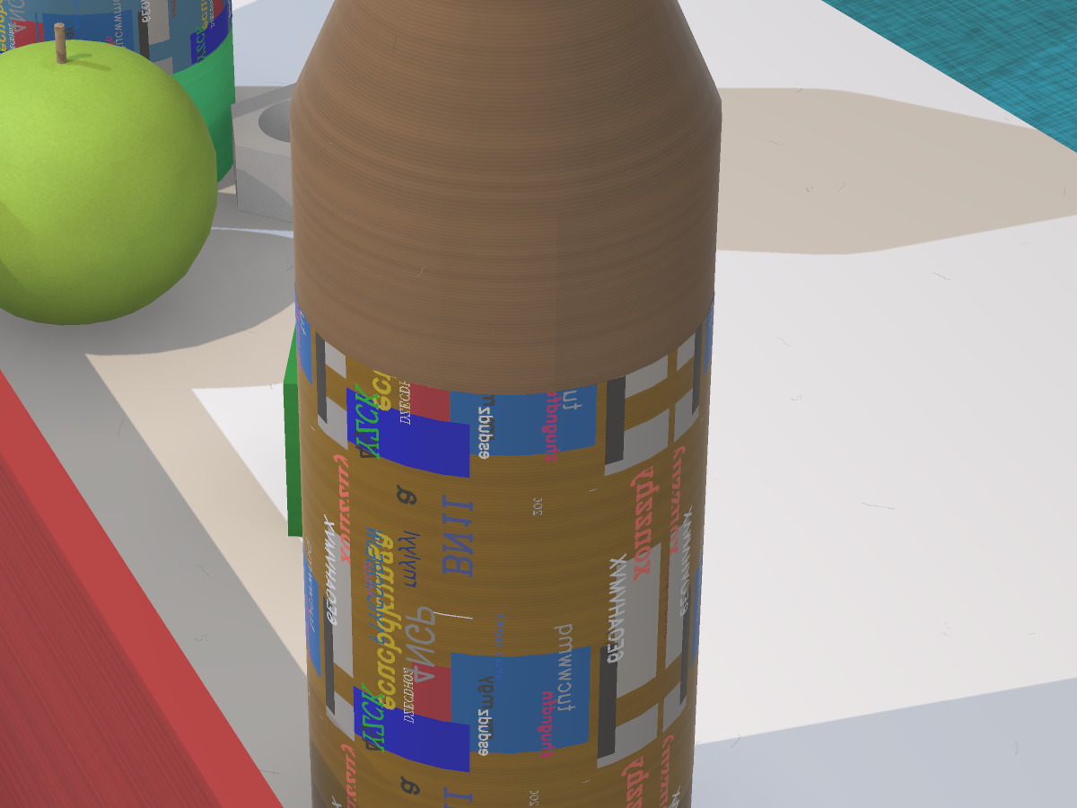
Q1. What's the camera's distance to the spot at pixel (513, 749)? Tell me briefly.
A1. Roughly 25.7 inches.

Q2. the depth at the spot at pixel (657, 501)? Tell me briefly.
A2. Somewhere near 25.1 inches.

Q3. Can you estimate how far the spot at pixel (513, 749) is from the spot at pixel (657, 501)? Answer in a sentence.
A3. It's about 2.2 inches.

